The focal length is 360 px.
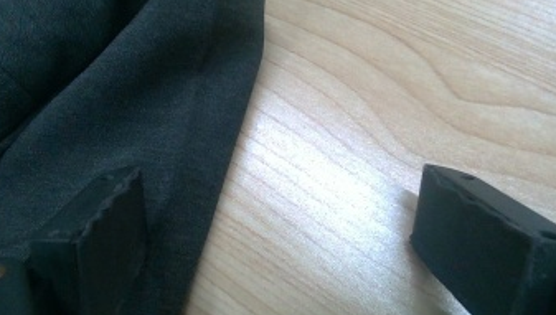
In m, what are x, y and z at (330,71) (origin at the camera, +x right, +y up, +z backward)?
(0.018, 0.030, -0.130)

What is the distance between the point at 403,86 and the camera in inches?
4.91

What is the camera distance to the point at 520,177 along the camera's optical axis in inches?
4.32

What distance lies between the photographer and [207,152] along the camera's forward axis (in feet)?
0.37

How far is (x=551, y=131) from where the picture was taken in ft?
0.37

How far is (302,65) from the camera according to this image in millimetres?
132

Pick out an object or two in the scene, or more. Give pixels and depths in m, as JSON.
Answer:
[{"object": "black cloth", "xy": [66, 101], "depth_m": 0.105}]

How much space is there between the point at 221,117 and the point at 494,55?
93 millimetres

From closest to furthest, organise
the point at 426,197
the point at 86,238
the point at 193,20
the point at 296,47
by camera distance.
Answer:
1. the point at 86,238
2. the point at 426,197
3. the point at 193,20
4. the point at 296,47

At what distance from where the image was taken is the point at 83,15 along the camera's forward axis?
10.5 cm

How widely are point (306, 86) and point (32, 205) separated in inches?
3.65

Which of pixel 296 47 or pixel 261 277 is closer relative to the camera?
pixel 261 277

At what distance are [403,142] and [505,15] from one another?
0.06 m

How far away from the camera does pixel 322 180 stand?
0.377 ft

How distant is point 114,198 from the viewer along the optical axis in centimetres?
7.1

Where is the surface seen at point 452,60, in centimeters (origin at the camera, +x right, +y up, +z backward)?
(5.9, 3.3, -12.7)

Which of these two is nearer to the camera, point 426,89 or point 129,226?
point 129,226

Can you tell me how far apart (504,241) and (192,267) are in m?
0.08
